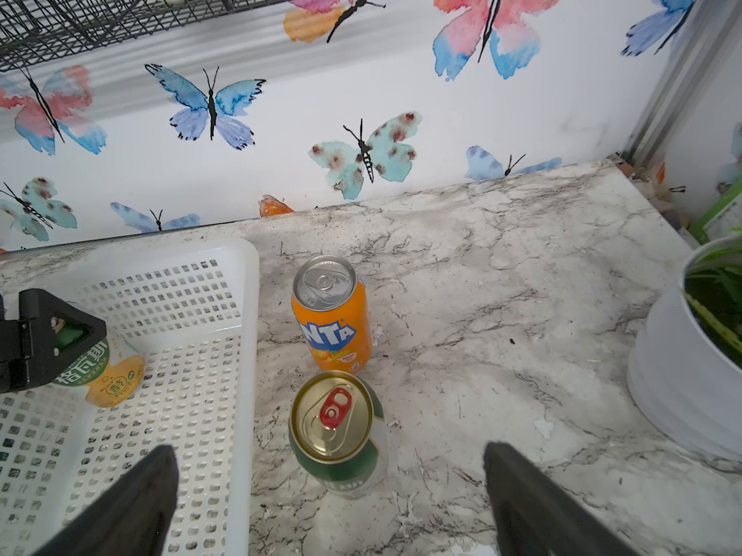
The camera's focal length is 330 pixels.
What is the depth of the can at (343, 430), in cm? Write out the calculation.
Real size ≈ 6.1 cm
Edge pixels: (305, 469), (377, 397)
Size in pixels = √((377 - 305)² + (469 - 397)²) = 102 px
Depth = focal length · real size / size in pixels = 330 · 6.1 / 102 = 19.7 cm
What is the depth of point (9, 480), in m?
0.284
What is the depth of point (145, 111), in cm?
43.0
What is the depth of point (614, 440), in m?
0.270
